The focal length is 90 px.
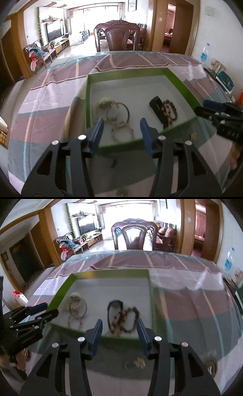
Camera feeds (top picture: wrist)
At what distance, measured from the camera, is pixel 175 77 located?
0.269m

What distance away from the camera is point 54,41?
2.544 m

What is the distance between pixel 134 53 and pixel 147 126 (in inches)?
22.83

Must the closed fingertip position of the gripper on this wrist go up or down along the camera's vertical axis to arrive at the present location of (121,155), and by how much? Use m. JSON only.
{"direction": "down", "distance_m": 0.094}

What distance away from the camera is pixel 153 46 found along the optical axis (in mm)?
1900

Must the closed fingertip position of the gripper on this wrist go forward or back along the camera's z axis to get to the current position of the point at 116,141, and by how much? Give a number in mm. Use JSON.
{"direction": "forward", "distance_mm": 64}

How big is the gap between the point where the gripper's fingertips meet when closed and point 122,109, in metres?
0.127

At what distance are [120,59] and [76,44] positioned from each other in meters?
4.436

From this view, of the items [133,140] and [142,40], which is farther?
[142,40]

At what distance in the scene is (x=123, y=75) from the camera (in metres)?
0.287

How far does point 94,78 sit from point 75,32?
5609mm

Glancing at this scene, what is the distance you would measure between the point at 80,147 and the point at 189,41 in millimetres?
3052

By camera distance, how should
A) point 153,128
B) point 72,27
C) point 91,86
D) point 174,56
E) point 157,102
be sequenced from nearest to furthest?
1. point 153,128
2. point 157,102
3. point 91,86
4. point 174,56
5. point 72,27

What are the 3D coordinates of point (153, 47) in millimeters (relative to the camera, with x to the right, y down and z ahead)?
(769, -1171, 1910)

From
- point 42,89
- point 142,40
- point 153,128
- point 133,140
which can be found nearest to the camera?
point 153,128

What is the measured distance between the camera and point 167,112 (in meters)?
0.238

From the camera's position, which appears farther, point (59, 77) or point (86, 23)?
point (86, 23)

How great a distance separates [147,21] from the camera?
1698 mm

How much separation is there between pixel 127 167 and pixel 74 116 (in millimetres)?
186

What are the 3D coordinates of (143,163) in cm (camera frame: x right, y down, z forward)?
(4.7, 14.4, 16.0)

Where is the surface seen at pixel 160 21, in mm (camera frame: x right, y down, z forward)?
(851, -1657, 1442)

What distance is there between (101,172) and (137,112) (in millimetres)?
178

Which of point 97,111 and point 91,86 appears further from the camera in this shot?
point 91,86

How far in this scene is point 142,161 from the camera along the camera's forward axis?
163 mm

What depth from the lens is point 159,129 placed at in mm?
214

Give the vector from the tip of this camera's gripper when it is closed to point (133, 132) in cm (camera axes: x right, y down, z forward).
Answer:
(2.8, 5.2, 8.0)

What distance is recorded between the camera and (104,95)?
0.293m
